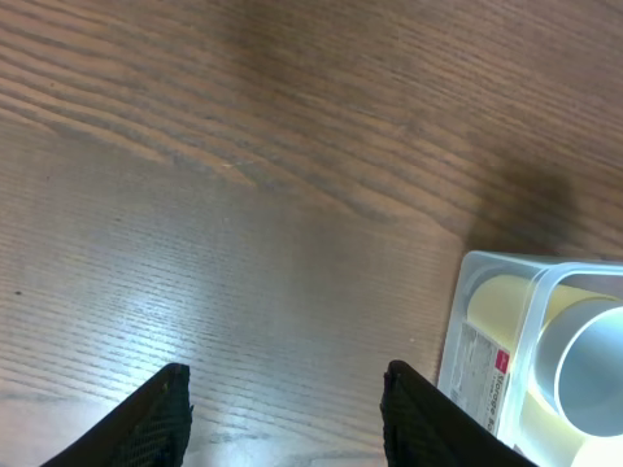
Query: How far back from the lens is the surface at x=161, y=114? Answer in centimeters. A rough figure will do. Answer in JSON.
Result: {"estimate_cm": 27}
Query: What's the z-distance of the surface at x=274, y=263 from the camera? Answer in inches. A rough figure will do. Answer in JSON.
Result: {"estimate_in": 12}
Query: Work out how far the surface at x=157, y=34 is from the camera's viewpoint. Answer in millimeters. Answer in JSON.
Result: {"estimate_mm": 264}
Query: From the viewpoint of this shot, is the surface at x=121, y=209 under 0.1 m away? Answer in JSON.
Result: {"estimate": false}
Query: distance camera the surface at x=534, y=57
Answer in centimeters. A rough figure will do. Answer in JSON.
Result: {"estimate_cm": 32}
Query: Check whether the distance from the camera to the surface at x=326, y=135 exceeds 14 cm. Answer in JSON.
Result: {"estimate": true}
